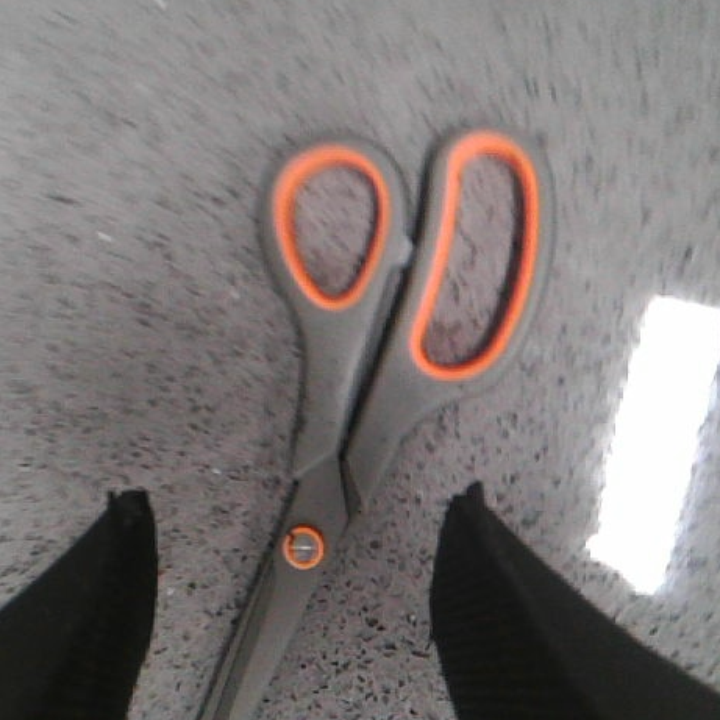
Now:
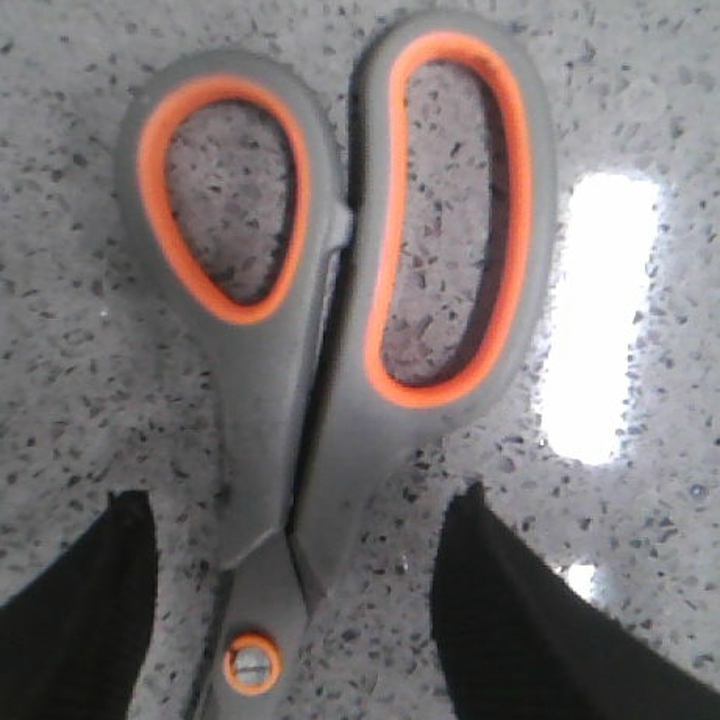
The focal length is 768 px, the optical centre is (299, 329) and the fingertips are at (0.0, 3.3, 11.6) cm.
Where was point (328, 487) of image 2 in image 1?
[373, 427]
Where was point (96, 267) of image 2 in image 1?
[233, 265]
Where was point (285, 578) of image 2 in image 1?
[334, 490]
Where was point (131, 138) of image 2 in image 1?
[273, 182]
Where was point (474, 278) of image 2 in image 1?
[493, 301]
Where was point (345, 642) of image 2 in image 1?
[372, 549]
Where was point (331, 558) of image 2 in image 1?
[369, 477]
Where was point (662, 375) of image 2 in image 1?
[621, 380]
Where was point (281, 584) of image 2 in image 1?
[331, 494]
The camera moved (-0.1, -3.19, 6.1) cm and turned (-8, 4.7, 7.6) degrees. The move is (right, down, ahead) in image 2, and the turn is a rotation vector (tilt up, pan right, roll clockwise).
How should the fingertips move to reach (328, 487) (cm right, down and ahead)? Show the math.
Match in image 1: (373, 427)
Lens distortion: small
With the camera's turn undone = (373, 427) rotated by (8, -4.7, -7.6) degrees = (315, 313)
Disparity in y = 313 - 487 = -174 px
Pixels from centre = 313 - 329 = -16 px
Depth = (focal length * move down - pixels from centre * move ahead) / disparity = (768 * (-3.19) - (-16) * 6.1) / (-174) = (-2449.92 - (-97.6)) / (-174) = -2352.32 / (-174) = 13.5 cm
Right of the camera = (x - centre x) * depth / focal length = (328 - 299) * 13.5 / 768 = 0.5 cm
Down from the camera = (y - centre y) * depth / focal length = (487 - 329) * 13.5 / 768 = 2.8 cm
Offset = (right, down, depth) - fingertips = (0.5, 2.8, 13.5) - (0.0, 3.3, 11.6) = (0.5, -0.5, 1.9) cm
Between the fingers? no
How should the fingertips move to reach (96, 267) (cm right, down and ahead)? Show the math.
Match in image 1: (233, 265)
Lens distortion: small
With the camera's turn undone = (233, 265) rotated by (8, -4.7, -7.6) degrees = (151, 168)
Disparity in y = 168 - 267 = -99 px
Pixels from centre = 168 - 329 = -161 px
Depth = (focal length * move down - pixels from centre * move ahead) / disparity = (768 * (-3.19) - (-161) * 6.1) / (-99) = (-2449.92 - (-982.1)) / (-99) = -1467.82 / (-99) = 14.8 cm
Right of the camera = (x - centre x) * depth / focal length = (96 - 299) * 14.8 / 768 = -3.9 cm
Down from the camera = (y - centre y) * depth / focal length = (267 - 329) * 14.8 / 768 = -1.2 cm
Offset = (right, down, depth) - fingertips = (-3.9, -1.2, 14.8) - (0.0, 3.3, 11.6) = (-3.9, -4.5, 3.2) cm
Between the fingers? no
